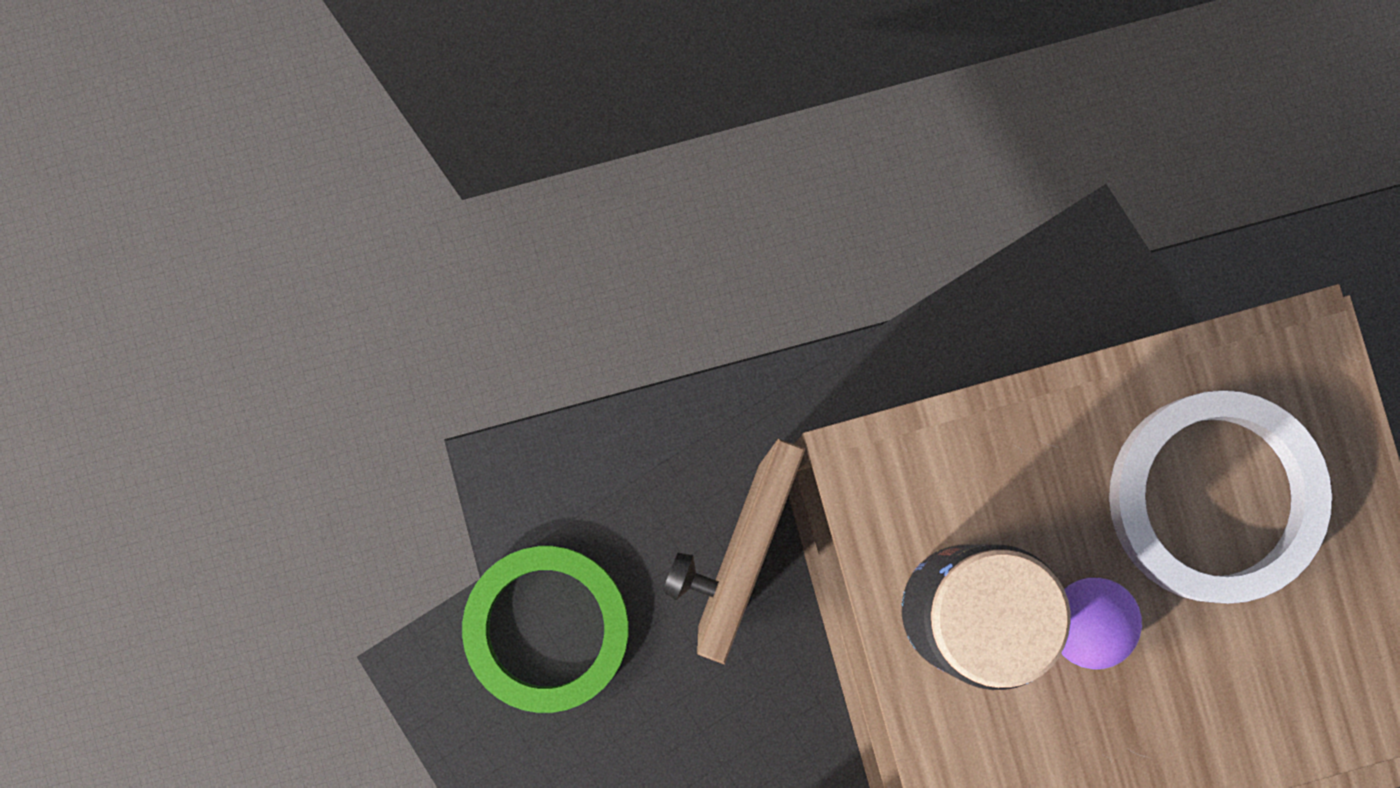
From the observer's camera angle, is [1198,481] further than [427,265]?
No

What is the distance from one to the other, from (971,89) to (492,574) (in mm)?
1138

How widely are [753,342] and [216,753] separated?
0.724 meters

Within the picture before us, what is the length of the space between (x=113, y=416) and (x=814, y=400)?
3.753ft

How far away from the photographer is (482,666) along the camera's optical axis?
1338 mm

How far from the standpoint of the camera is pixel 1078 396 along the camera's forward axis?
1.021 metres

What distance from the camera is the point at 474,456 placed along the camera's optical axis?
4.508 ft

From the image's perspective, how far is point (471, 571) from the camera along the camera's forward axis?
2260 millimetres

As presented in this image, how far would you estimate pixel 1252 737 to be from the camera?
1.009 meters

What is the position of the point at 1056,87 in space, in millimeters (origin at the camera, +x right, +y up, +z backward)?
(389, 335, -2297)

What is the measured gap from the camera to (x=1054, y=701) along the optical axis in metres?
1.011

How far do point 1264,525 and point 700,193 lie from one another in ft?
4.368

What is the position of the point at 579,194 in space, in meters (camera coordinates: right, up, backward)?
(-0.131, 0.217, -2.289)

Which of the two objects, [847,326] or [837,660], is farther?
[847,326]

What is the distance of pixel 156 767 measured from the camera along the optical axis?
7.367 ft

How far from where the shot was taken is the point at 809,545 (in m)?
1.354

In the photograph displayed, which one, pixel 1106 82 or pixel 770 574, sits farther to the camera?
pixel 1106 82
